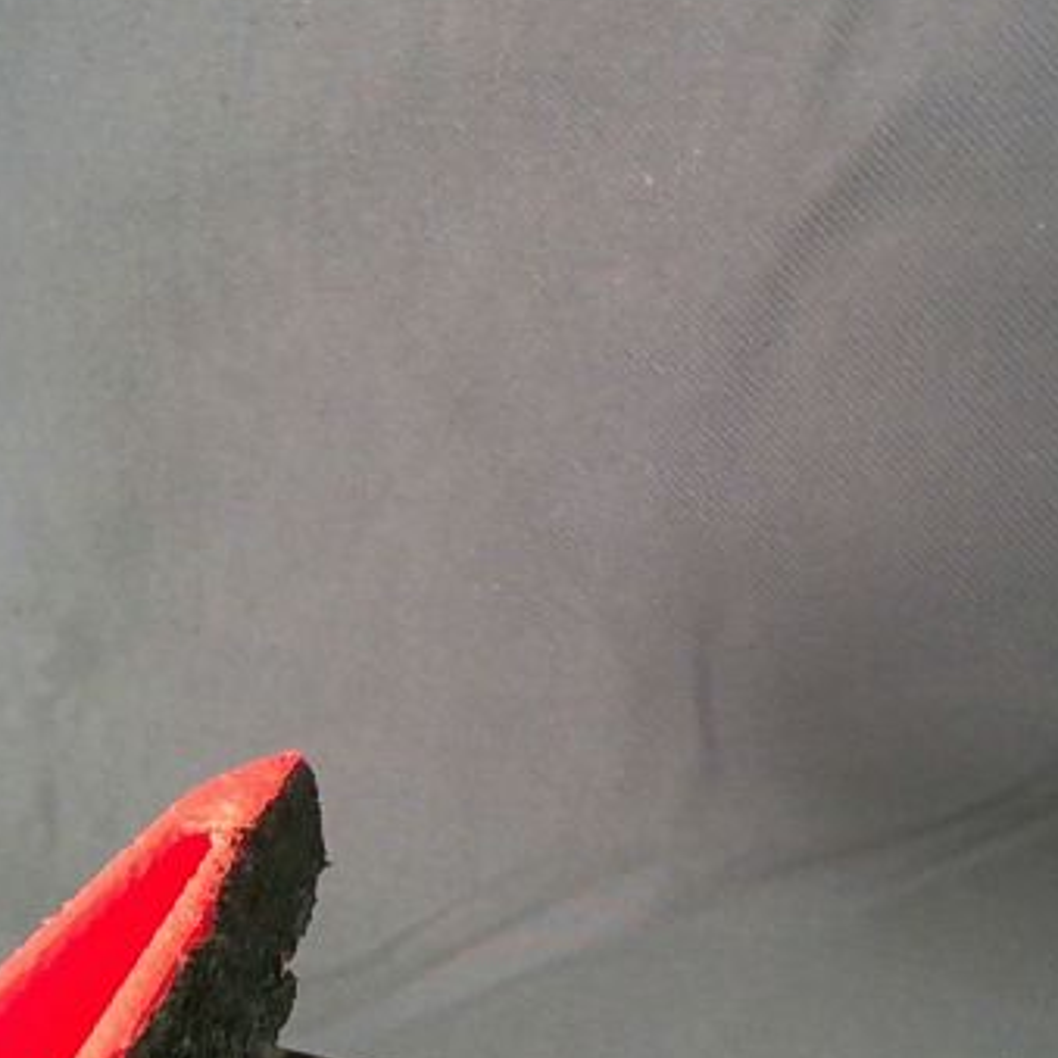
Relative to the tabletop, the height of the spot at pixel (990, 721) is 0.0 cm.
